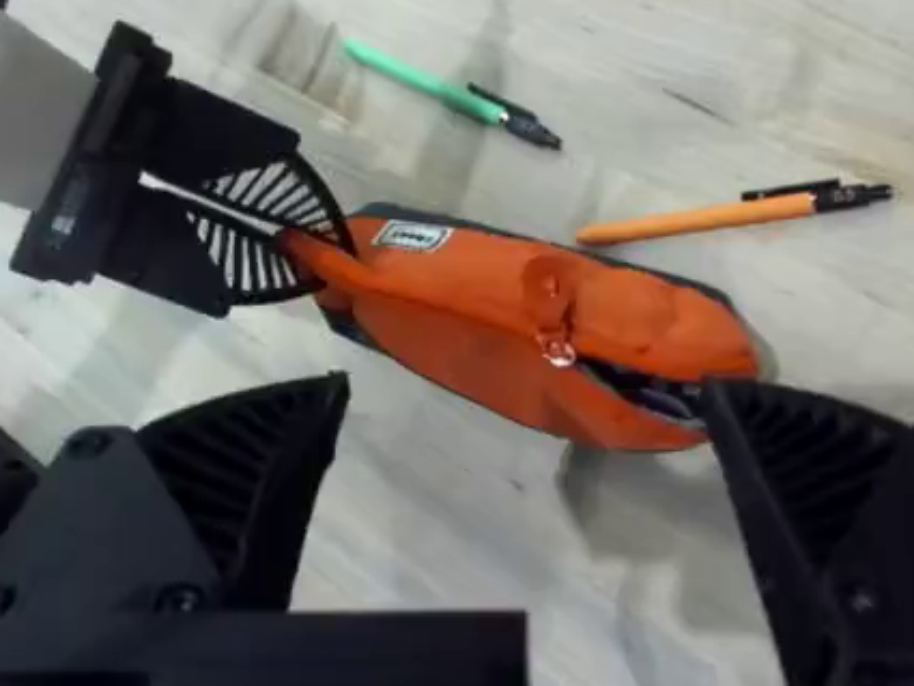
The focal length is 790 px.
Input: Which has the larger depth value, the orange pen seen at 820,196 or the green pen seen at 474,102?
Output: Probably the green pen.
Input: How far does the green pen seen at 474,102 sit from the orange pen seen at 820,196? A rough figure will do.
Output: It's about 7 inches.
